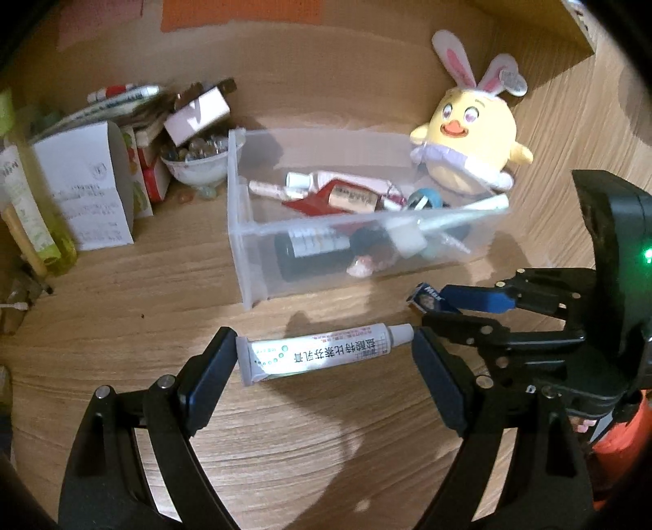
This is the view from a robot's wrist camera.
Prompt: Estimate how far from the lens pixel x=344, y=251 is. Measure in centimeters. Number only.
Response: 17.1

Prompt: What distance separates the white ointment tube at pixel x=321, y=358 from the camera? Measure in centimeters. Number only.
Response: 10.7

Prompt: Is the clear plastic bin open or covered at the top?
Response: open at the top

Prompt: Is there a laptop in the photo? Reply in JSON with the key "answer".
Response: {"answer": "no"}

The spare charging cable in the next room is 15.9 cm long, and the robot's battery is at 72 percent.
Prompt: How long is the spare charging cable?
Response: 15.9 cm

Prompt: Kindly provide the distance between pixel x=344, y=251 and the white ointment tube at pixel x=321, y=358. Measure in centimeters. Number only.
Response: 8.3

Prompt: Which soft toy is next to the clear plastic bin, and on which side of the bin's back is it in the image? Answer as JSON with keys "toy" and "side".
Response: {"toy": "yellow chick with bunny ears", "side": "right"}

